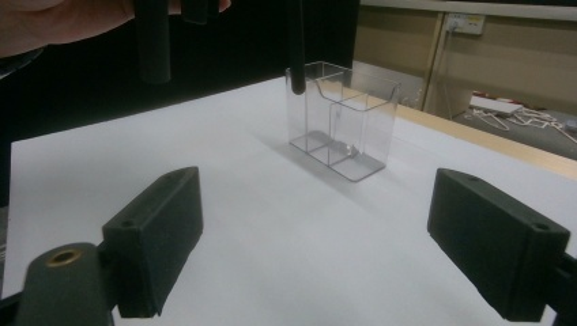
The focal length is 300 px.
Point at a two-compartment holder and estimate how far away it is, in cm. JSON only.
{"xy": [347, 125], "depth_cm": 30.5}
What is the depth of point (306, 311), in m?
0.21
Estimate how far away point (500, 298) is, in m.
0.07
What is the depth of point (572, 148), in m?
1.66
